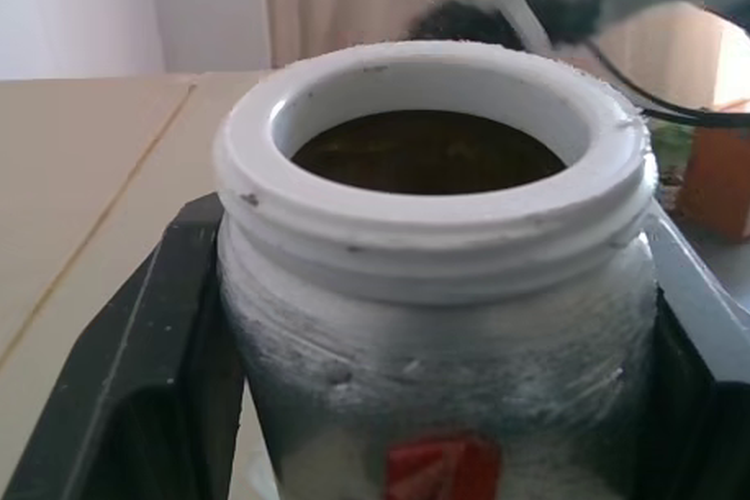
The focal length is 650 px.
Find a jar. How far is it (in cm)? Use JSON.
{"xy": [397, 318], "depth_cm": 5.6}
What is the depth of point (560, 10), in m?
0.321
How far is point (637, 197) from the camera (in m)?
0.057
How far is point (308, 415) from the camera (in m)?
0.064
